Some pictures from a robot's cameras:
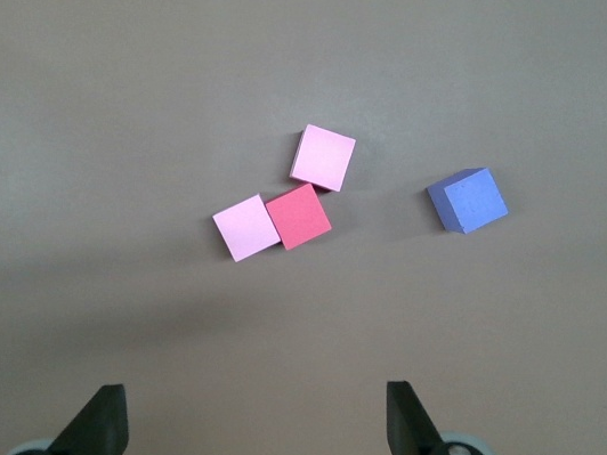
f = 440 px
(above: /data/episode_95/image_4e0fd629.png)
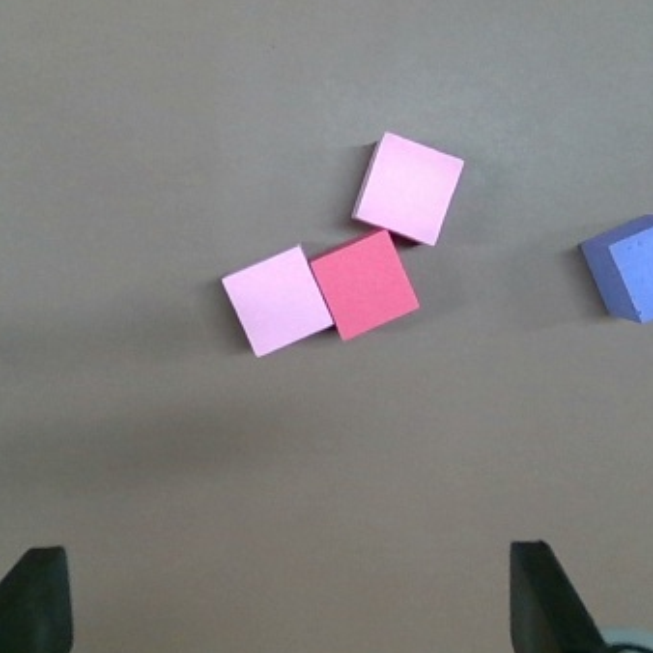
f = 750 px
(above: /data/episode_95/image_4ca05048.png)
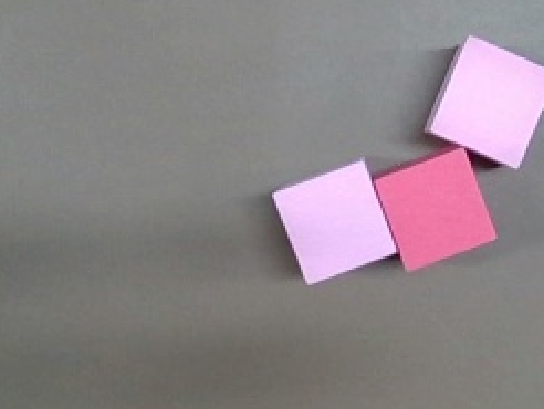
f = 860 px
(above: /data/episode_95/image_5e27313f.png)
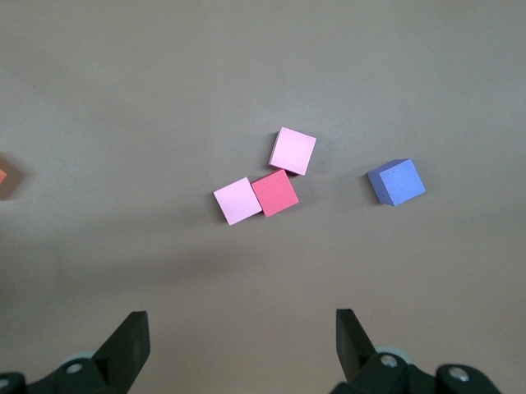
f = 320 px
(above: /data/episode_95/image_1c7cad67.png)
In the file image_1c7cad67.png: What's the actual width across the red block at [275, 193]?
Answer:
The red block at [275, 193] is approximately 5.8 cm in width.
